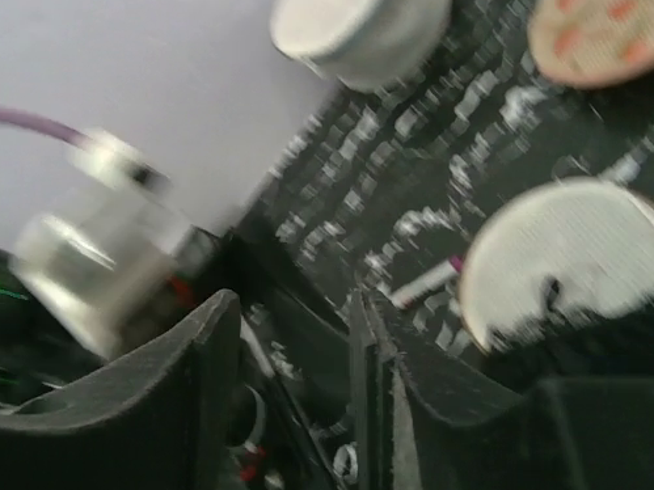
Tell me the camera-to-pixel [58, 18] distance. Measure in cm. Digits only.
59.3

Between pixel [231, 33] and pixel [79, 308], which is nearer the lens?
pixel [79, 308]

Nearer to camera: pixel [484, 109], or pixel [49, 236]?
pixel [49, 236]

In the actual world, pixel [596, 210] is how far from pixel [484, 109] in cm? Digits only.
16.6

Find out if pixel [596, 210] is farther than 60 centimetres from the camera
Nope

